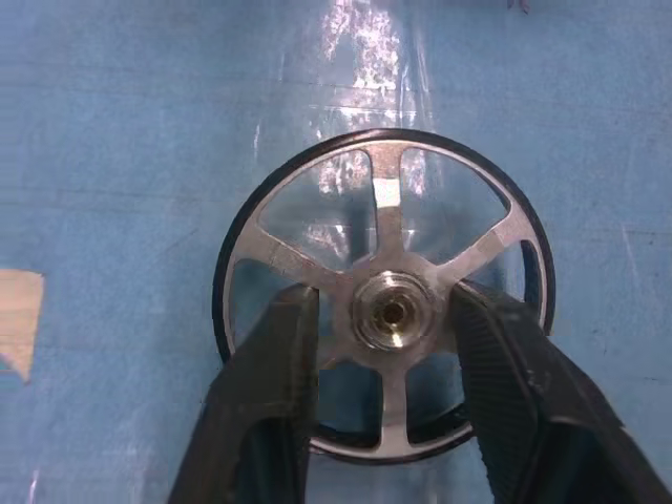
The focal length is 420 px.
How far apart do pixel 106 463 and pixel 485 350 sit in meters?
0.116

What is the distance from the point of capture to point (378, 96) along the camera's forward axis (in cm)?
13.9

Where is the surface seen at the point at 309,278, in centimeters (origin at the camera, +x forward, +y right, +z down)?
(11.0, -0.8, 0.5)

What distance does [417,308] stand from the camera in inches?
4.00

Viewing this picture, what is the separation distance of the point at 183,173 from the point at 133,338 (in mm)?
54

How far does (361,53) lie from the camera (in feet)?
0.463

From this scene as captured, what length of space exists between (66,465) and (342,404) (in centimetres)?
8.7

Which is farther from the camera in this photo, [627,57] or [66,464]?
[627,57]

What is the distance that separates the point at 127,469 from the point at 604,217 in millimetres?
175

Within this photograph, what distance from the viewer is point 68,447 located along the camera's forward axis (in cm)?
12.2

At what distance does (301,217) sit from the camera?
0.424 ft

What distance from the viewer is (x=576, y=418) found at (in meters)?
0.061

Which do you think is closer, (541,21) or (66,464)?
(66,464)

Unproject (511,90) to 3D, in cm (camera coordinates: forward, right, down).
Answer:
(14.3, 6.1, -5.9)

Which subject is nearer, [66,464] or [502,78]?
[66,464]

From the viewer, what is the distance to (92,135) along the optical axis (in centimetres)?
13.1

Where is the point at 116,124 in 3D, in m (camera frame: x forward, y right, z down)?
(0.132, -0.072, -0.044)

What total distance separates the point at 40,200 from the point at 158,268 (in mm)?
44

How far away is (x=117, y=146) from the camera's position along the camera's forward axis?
5.17 inches

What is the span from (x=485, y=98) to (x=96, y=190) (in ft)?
0.438

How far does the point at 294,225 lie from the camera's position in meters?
0.129
